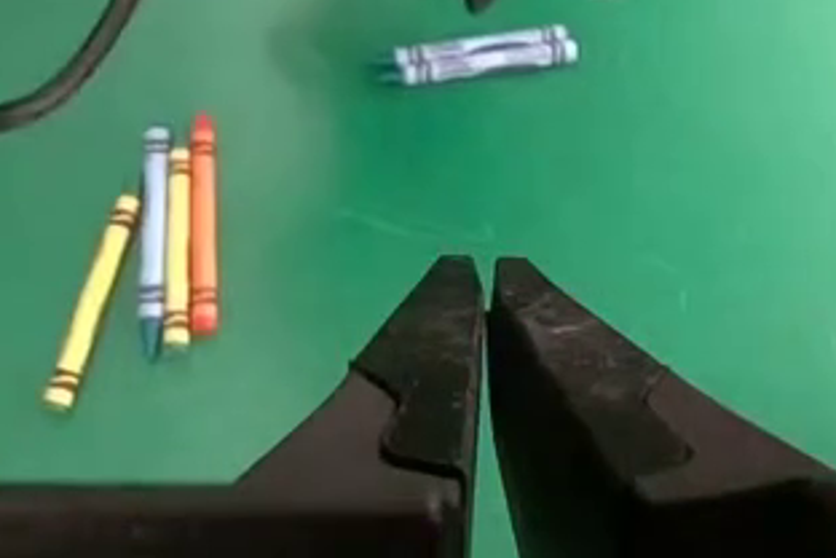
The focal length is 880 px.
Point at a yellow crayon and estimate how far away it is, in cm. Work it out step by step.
Location: (103, 274)
Opposite edges: (55, 409), (127, 195)
Span in the image = √((127 - 55)² + (409 - 195)²) = 226 px
Real span ≈ 7.8 cm
Distance = focal length · real span / span in the image = 880 · 7.8 / 226 = 30.4 cm
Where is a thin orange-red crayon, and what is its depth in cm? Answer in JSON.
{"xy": [202, 146], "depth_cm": 33.4}
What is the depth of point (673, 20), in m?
0.402
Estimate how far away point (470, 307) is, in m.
0.090
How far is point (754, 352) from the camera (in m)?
0.321
